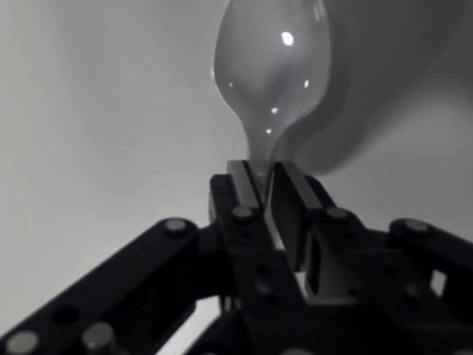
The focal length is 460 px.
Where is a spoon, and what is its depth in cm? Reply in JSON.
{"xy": [272, 55], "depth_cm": 15.9}
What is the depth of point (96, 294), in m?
0.09
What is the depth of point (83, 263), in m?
0.23
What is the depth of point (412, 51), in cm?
14.2
